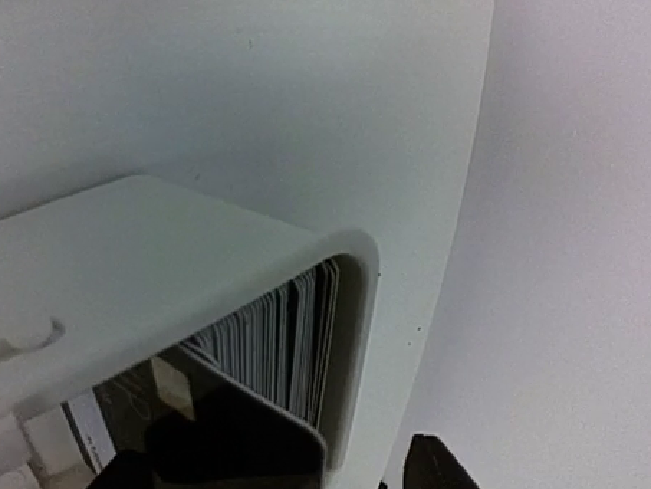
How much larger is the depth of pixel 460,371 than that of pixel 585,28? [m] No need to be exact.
0.14 m
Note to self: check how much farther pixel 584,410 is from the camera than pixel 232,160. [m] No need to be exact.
0.17 m
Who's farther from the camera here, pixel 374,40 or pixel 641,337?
pixel 641,337
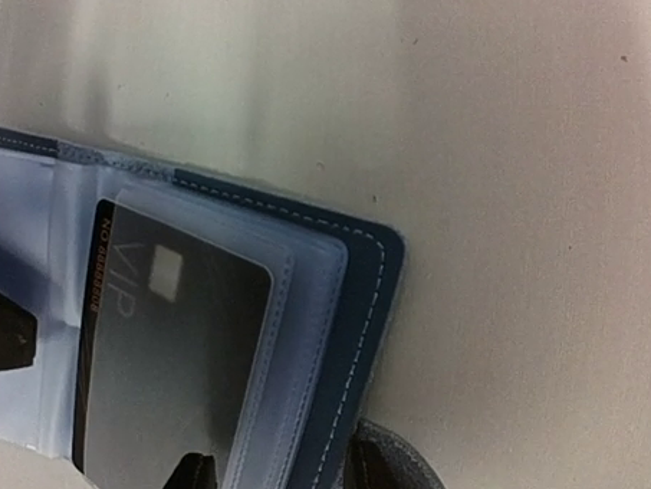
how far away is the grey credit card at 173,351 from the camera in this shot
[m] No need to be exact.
0.11 m
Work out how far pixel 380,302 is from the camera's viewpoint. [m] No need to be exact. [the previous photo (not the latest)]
0.26 m
